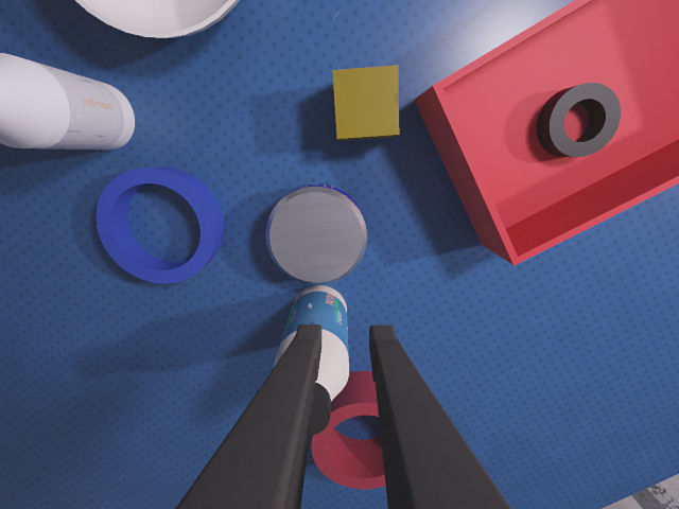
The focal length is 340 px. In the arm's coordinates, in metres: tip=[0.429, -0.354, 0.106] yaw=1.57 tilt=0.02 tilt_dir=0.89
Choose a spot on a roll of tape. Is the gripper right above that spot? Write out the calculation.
Roll of tape: at (124, 239)
Spot straight below the gripper: (342, 223)
Gap right in the picture ≈ -0.196 m
Gap up in the picture ≈ -0.017 m
Picture right, in the arm's axes = (cos(yaw), sin(yaw)) = (cos(1.57), sin(1.57)) = (0.001, 1.000)
Picture up, in the arm's axes = (-sin(yaw), cos(yaw)) = (-1.000, 0.001)
Move = gap right × picture right + gap up × picture up = -0.196 × (0.001, 1.000) + (-0.017) × (-1.000, 0.001) = (0.017, -0.196) m
Goal = tip + move = (0.429, -0.354) + (0.017, -0.196) = (0.446, -0.550) m
Distance to move = √(0.017² + (-0.196)²) = 0.197 m
Lined up (within 0.02 m)? 0.197 ≥ 0.02, so no
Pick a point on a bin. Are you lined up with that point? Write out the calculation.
Bin: at (515, 102)
Spot straight below the gripper: (342, 223)
Gap right in the picture ≈ 0.142 m
Gap up in the picture ≈ 0.096 m
Picture right, in the arm's axes = (cos(yaw), sin(yaw)) = (cos(1.57), sin(1.57)) = (0.001, 1.000)
Picture up, in the arm's axes = (-sin(yaw), cos(yaw)) = (-1.000, 0.001)
Move = gap right × picture right + gap up × picture up = 0.142 × (0.001, 1.000) + 0.096 × (-1.000, 0.001) = (-0.096, 0.142) m
Goal = tip + move = (0.429, -0.354) + (-0.096, 0.142) = (0.333, -0.212) m
Distance to move = √((-0.096)² + 0.142²) = 0.171 m
Lined up (within 0.02 m)? 0.171 ≥ 0.02, so no
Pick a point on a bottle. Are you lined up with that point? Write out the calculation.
Bottle: at (333, 350)
Spot straight below the gripper: (342, 223)
Gap right in the picture ≈ -0.007 m
Gap up in the picture ≈ -0.075 m
Picture right, in the arm's axes = (cos(yaw), sin(yaw)) = (cos(1.57), sin(1.57)) = (0.001, 1.000)
Picture up, in the arm's axes = (-sin(yaw), cos(yaw)) = (-1.000, 0.001)
Move = gap right × picture right + gap up × picture up = -0.007 × (0.001, 1.000) + (-0.075) × (-1.000, 0.001) = (0.075, -0.007) m
Goal = tip + move = (0.429, -0.354) + (0.075, -0.007) = (0.504, -0.361) m
Distance to move = √(0.075² + (-0.007)²) = 0.075 m
Lined up (within 0.02 m)? 0.075 ≥ 0.02, so no
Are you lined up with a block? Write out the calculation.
Block: at (366, 103)
Spot straight below the gripper: (342, 223)
Gap right in the picture ≈ 0.017 m
Gap up in the picture ≈ 0.090 m
Picture right, in the arm's axes = (cos(yaw), sin(yaw)) = (cos(1.57), sin(1.57)) = (0.001, 1.000)
Picture up, in the arm's axes = (-sin(yaw), cos(yaw)) = (-1.000, 0.001)
Move = gap right × picture right + gap up × picture up = 0.017 × (0.001, 1.000) + 0.090 × (-1.000, 0.001) = (-0.090, 0.017) m
Goal = tip + move = (0.429, -0.354) + (-0.090, 0.017) = (0.339, -0.337) m
Distance to move = √((-0.090)² + 0.017²) = 0.092 m
Lined up (within 0.02 m)? 0.092 ≥ 0.02, so no
